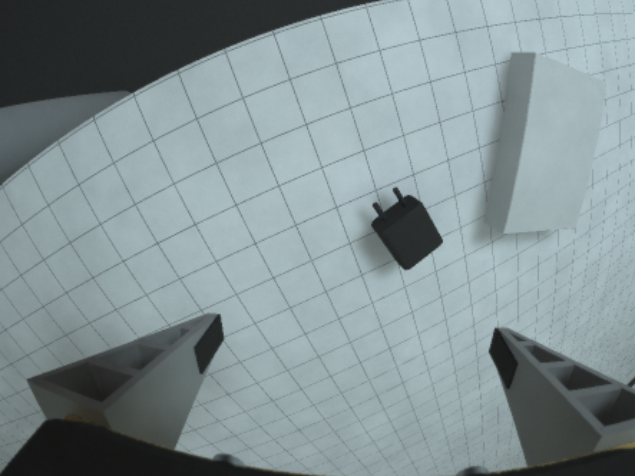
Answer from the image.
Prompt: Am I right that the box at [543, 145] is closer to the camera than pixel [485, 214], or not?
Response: Yes.

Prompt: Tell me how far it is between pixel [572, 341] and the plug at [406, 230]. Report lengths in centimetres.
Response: 44.8

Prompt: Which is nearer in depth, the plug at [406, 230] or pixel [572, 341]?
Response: plug at [406, 230]

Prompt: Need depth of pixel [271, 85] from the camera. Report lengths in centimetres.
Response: 21.5

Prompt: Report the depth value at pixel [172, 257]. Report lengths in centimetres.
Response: 24.9

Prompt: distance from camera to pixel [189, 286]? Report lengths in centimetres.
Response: 26.2

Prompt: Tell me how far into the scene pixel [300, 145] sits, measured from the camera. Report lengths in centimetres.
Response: 23.7

